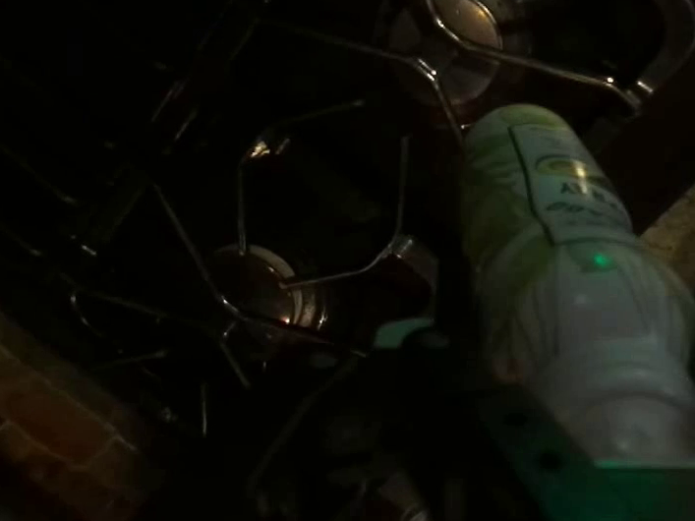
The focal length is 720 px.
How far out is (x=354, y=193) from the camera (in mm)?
475

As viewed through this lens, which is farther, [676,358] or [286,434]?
[676,358]

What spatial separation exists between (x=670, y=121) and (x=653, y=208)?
58mm

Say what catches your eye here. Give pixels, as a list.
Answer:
- bottle (567, 216)

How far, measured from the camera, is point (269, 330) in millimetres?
517

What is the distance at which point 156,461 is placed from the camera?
2.002 ft

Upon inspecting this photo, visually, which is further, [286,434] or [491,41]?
[491,41]

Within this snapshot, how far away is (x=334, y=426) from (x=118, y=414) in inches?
20.80

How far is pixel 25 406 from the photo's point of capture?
61.7 cm

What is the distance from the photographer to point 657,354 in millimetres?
125

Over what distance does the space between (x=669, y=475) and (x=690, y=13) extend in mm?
356

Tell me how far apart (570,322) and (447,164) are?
32.6 centimetres

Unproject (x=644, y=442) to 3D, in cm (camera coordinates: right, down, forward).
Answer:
(4.8, 2.9, 11.2)

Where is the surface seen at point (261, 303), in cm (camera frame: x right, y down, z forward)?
(-5.7, 2.9, 51.4)

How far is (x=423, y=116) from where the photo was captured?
17.25 inches

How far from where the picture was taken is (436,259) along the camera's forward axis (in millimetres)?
483

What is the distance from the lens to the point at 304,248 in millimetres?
500

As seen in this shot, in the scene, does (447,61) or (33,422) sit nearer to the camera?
(447,61)
